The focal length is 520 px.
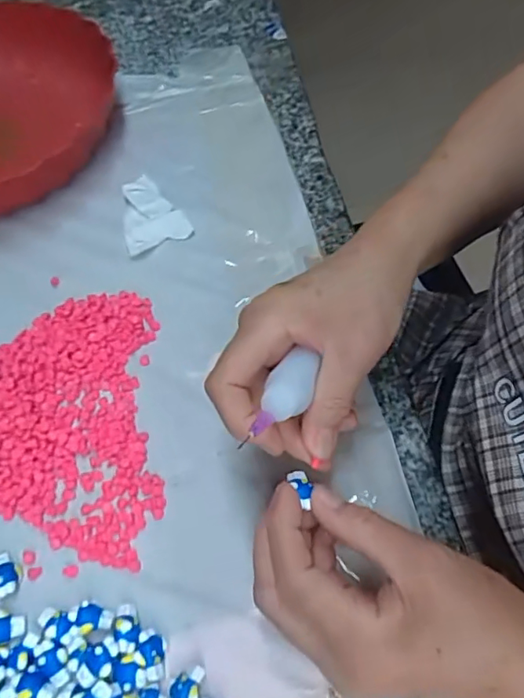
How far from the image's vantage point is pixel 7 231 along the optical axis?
1.308 feet

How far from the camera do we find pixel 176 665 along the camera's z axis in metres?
0.25

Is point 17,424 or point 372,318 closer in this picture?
point 372,318

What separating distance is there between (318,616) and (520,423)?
0.448 feet

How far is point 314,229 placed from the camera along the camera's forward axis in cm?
40.1

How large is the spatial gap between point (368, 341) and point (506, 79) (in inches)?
9.53

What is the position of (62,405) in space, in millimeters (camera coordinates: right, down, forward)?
(-126, 36, 324)

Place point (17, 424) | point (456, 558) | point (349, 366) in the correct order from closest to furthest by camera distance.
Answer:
point (456, 558)
point (349, 366)
point (17, 424)

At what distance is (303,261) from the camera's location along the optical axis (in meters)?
0.37

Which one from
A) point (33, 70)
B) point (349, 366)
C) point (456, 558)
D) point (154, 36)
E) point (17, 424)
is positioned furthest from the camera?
point (154, 36)

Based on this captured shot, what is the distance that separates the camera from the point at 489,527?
32.6 cm

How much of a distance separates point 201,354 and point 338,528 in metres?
0.15

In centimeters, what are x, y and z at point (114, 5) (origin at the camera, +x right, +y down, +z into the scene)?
(-16.4, -38.2, 58.2)

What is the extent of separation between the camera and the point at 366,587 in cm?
26.0

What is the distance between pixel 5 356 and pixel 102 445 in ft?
0.31

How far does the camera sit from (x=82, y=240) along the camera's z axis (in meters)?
0.39

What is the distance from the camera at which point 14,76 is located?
1.633 feet

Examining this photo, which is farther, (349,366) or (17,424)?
(17,424)

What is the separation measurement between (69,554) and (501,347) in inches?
9.98

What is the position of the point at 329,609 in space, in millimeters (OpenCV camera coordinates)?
(27, 104, 204)

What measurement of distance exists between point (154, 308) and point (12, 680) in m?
0.22

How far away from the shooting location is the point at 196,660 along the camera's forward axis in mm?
252

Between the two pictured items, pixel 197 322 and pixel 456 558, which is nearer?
pixel 456 558
